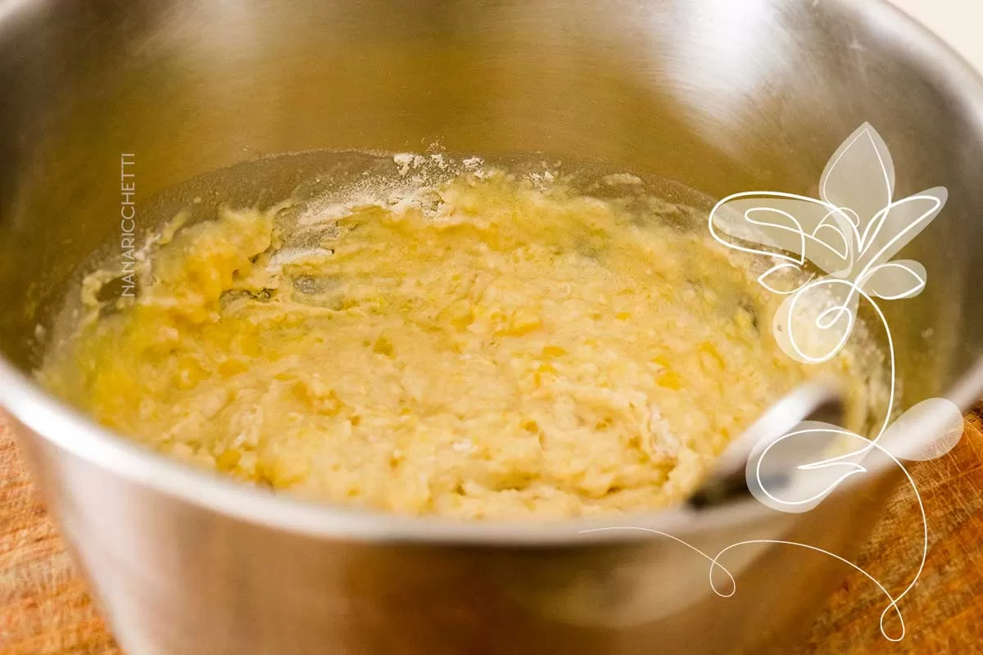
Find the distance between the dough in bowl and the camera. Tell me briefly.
The camera sees the dough in bowl at a depth of 11.7 in.

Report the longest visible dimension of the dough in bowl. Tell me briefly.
At its longest, the dough in bowl measures roughly 6.9 in.

